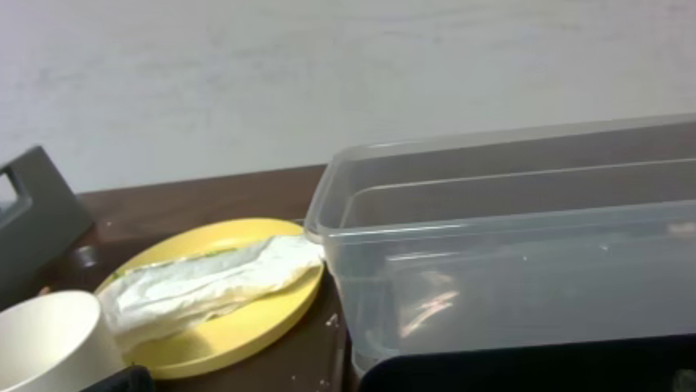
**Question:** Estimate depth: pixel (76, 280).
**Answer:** 48.9 cm

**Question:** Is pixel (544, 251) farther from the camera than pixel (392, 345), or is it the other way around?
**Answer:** Pixel (392, 345)

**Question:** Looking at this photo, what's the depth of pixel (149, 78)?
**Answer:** 61.3 cm

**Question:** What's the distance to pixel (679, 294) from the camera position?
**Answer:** 25.8 cm

